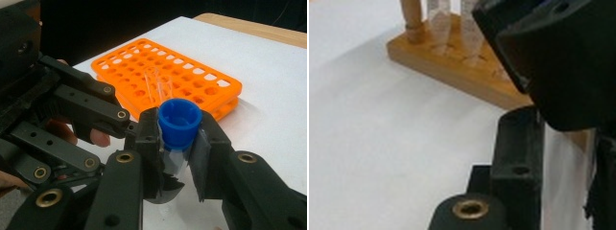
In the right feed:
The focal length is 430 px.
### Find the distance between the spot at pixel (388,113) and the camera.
It's about 30.2 cm away.

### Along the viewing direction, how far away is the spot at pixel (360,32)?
About 39.1 cm from the camera.

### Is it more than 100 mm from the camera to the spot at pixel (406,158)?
Yes

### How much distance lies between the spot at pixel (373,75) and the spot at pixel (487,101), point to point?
Approximately 9.4 cm.

